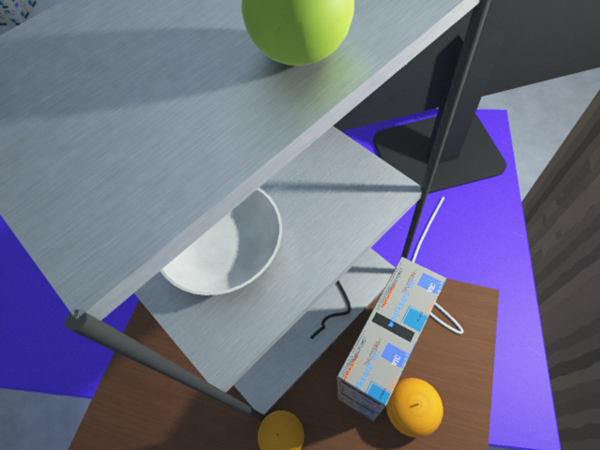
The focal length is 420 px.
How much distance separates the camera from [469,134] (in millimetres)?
842

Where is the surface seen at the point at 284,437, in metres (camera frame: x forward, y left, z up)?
(0.565, 0.021, -0.283)

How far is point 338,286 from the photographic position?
2.310 ft

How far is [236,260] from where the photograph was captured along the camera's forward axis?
1.533 feet

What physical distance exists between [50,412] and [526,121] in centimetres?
189.2

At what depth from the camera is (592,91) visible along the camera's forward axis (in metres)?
1.657

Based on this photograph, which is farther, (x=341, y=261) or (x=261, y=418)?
(x=261, y=418)

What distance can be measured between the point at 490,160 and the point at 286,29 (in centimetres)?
69.9

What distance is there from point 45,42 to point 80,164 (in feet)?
0.387

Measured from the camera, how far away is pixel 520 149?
5.100 ft

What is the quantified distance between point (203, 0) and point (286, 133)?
13.8 cm

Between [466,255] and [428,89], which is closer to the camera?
[428,89]

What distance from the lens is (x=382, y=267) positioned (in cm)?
71.8

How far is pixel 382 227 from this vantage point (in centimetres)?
47.6

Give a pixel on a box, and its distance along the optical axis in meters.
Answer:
(388, 338), 0.474 meters

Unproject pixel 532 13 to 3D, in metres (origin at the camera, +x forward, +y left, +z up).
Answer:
(0.593, -0.326, 0.295)

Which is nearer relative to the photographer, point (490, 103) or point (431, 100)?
point (431, 100)

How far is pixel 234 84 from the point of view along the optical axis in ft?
0.825
